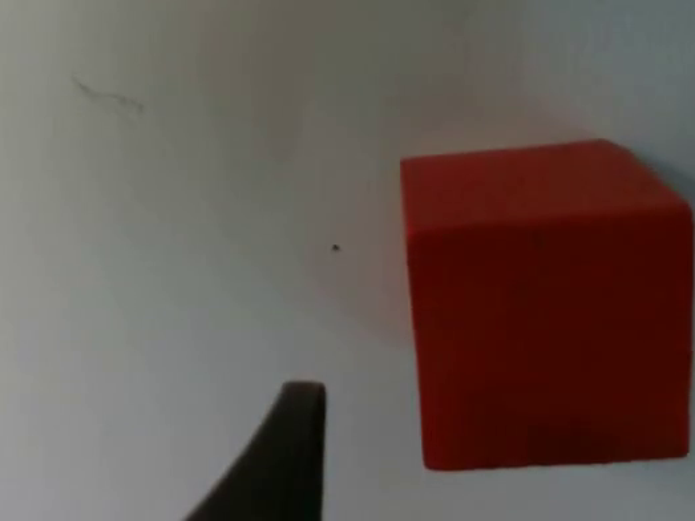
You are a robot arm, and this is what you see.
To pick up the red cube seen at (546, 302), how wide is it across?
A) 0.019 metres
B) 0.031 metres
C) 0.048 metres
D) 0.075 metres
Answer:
C
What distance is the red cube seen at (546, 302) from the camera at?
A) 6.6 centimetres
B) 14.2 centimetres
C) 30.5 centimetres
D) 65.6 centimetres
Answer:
B
